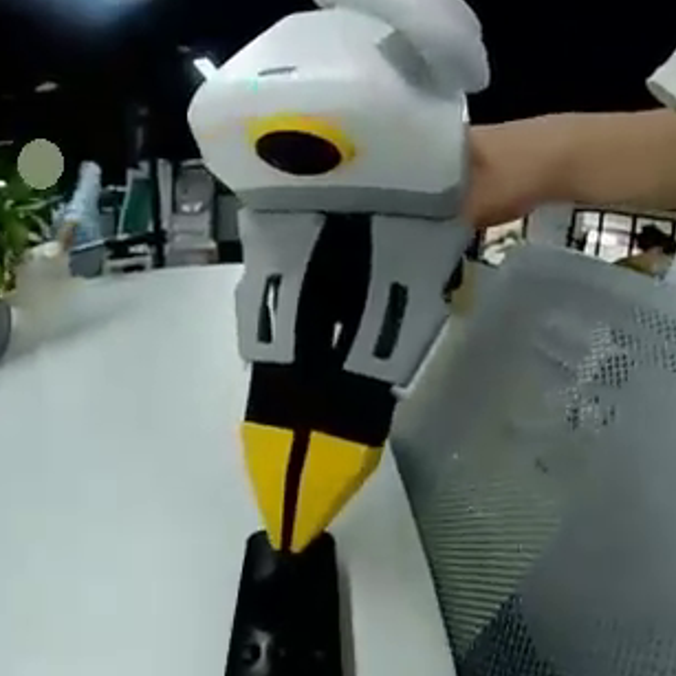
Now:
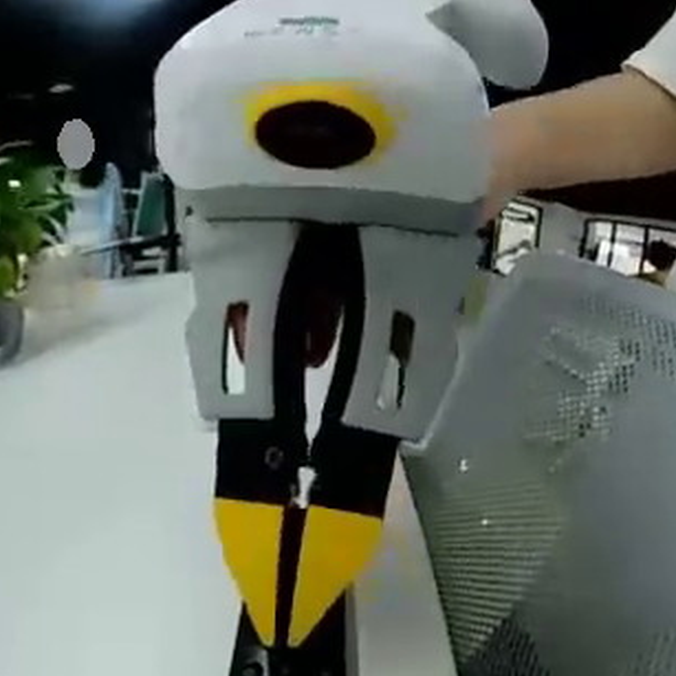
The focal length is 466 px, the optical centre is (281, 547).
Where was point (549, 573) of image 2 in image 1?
[544, 565]
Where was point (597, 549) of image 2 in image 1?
[592, 540]
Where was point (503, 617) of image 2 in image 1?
[499, 609]
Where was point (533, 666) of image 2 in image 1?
[530, 658]
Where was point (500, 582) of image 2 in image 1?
[496, 574]
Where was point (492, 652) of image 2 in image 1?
[489, 645]
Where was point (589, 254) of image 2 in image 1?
[576, 243]
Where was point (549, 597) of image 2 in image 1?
[544, 589]
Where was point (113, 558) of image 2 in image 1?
[106, 559]
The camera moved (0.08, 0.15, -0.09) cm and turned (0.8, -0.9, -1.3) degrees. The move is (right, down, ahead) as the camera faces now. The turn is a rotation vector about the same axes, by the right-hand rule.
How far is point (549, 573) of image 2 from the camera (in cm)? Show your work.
Same point in image 1: (544, 565)
Lens distortion: too large to triangulate
Depth by eye: about 18.6 cm
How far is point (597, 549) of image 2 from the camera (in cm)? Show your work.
Same point in image 1: (592, 540)
Lens distortion: too large to triangulate
Depth by eye: about 16.5 cm
